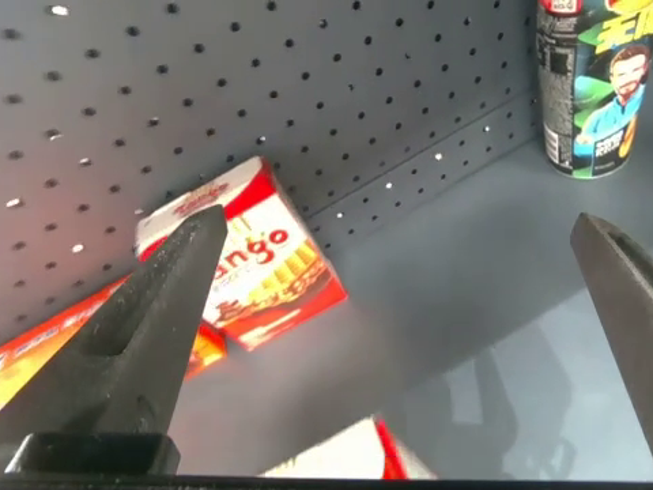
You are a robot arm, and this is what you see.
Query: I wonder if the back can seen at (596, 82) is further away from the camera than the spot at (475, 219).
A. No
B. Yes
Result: A
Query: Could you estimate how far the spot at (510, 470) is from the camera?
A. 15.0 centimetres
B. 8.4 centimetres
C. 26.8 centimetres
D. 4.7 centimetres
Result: C
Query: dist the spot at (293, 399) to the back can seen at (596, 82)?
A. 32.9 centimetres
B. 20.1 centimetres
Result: A
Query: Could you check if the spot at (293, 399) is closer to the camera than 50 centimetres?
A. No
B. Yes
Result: B
